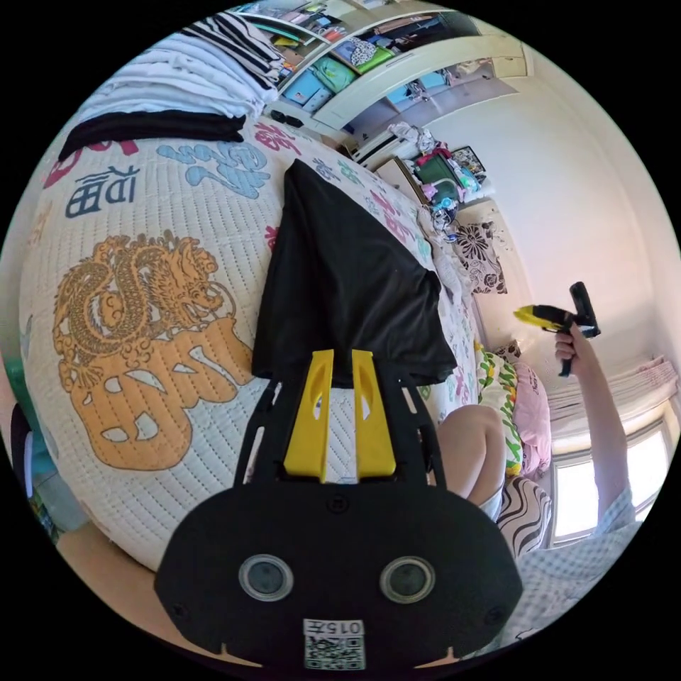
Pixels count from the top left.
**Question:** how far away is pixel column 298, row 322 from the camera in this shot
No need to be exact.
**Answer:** 208 millimeters

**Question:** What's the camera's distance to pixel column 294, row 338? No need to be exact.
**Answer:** 201 millimeters

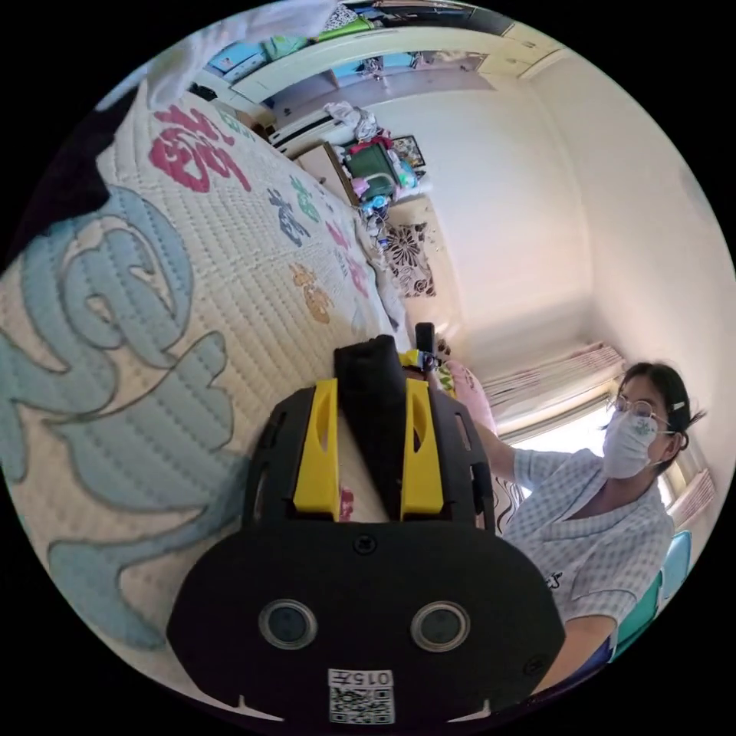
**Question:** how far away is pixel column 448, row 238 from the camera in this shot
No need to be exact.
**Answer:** 1612 millimeters

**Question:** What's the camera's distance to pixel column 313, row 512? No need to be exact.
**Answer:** 60 millimeters

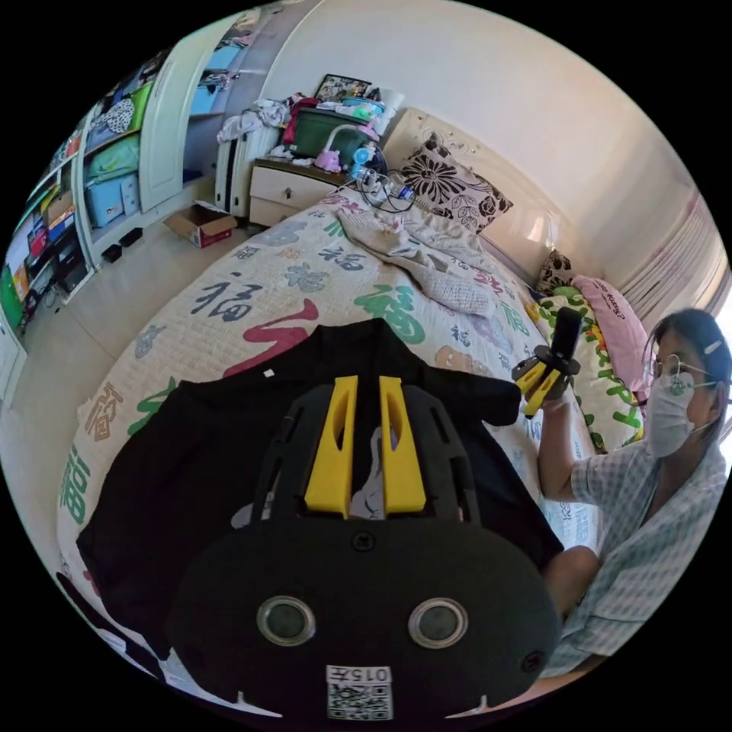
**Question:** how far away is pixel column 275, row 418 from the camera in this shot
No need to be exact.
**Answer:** 229 millimeters

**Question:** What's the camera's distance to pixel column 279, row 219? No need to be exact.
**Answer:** 952 millimeters

